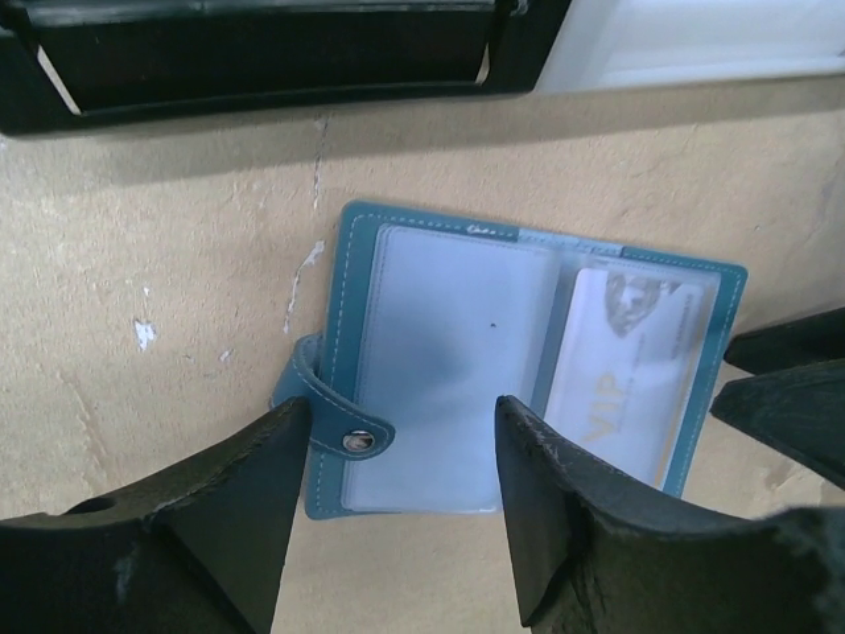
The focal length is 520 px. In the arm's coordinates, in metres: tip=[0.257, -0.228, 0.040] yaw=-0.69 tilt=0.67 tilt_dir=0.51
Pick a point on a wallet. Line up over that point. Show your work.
Wallet: pixel (456, 313)
Where the gripper would land: (390, 391)
Error right in the picture ≈ 0.021 m
Error up in the picture ≈ 0.024 m
Picture right, in the arm's axes = (cos(yaw), sin(yaw)) = (cos(-0.69), sin(-0.69)) = (0.771, -0.637)
Picture up, in the arm's axes = (-sin(yaw), cos(yaw)) = (0.637, 0.771)
Move = error right · picture right + error up · picture up = 0.021 · (0.771, -0.637) + 0.024 · (0.637, 0.771) = (0.031, 0.005) m
New position = tip + move = (0.257, -0.228) + (0.031, 0.005) = (0.288, -0.223) m
Length of the move = √(0.031² + 0.005²) = 0.031 m
Lined up before the move (within 0.02 m)? 0.031 ≥ 0.02, so no
